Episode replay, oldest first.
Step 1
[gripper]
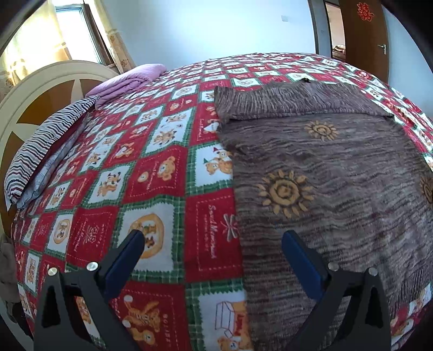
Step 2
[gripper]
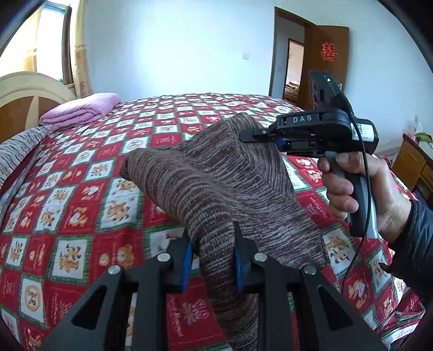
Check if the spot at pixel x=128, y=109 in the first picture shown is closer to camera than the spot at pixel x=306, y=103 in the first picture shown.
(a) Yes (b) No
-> (b)
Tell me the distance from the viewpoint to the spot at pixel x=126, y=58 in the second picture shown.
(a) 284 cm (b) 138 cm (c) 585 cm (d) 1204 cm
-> (b)
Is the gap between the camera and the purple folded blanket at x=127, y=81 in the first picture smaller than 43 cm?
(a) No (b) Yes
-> (a)
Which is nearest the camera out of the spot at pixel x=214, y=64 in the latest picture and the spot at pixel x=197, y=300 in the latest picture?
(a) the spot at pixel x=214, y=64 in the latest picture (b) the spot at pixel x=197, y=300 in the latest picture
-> (b)
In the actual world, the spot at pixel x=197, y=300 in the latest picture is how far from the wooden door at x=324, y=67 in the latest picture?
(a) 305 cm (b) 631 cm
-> (a)
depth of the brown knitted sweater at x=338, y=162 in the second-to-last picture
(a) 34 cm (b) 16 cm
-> (b)
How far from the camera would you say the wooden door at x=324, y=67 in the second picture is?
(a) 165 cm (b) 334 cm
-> (a)
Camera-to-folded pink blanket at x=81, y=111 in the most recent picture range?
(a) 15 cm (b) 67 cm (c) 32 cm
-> (b)
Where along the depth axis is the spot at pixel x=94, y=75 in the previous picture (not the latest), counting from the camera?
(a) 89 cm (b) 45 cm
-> (a)
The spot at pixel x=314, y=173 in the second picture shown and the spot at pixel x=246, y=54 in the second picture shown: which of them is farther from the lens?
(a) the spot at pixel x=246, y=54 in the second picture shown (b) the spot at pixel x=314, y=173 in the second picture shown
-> (a)
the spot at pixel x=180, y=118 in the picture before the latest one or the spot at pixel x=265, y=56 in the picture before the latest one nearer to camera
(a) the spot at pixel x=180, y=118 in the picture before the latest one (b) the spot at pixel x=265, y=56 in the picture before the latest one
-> (a)
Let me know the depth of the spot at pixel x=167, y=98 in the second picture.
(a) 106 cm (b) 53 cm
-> (a)
